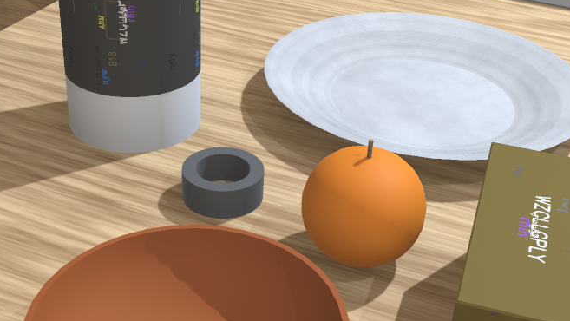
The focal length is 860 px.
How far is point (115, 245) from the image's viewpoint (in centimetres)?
41.2

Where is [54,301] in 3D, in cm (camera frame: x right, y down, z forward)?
(-10.2, 6.2, 38.5)

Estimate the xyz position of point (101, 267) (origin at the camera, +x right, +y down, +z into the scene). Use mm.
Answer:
(-87, 50, 409)

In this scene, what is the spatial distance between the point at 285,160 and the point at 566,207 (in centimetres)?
20.5

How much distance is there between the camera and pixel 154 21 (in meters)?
0.509

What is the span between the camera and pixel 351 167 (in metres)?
0.438

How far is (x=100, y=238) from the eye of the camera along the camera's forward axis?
1.559 ft

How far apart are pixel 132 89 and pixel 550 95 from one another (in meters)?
0.300

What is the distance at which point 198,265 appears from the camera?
1.401 feet

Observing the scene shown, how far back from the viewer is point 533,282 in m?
0.349

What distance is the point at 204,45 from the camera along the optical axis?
69.6cm

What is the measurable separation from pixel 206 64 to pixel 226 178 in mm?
164

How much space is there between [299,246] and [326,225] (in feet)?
0.151

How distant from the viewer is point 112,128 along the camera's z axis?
543 mm

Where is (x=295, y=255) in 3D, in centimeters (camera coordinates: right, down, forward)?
(0.5, 4.5, 41.0)

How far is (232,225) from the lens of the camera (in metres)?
0.491
